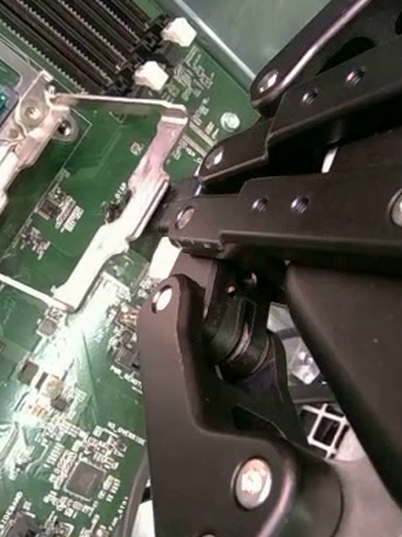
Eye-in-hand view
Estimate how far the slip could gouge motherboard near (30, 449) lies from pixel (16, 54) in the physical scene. 13.2 cm
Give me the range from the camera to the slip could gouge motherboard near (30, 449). 18.4 cm
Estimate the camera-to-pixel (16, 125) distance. 17.3 cm
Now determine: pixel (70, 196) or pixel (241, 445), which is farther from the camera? pixel (70, 196)
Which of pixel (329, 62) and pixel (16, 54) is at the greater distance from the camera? pixel (16, 54)
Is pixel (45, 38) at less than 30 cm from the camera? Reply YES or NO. YES
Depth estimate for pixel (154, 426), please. 10.1 cm
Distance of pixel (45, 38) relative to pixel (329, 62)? 10.9 cm
